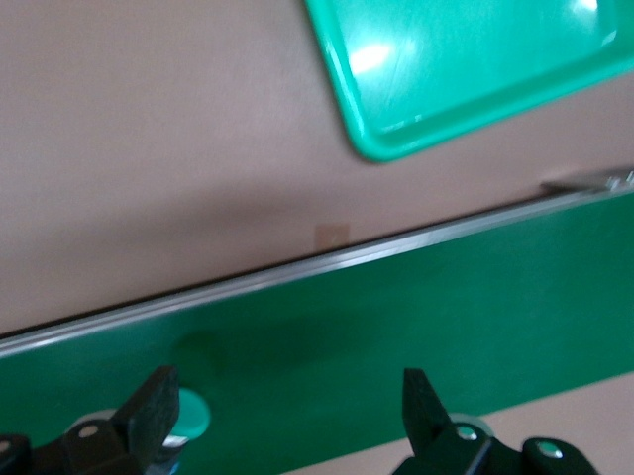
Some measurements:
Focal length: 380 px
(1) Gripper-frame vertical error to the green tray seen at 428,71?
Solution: You'd move 17.3cm up.
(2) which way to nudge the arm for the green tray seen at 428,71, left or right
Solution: It's right for the green tray seen at 428,71.
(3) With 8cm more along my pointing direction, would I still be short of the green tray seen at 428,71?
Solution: yes
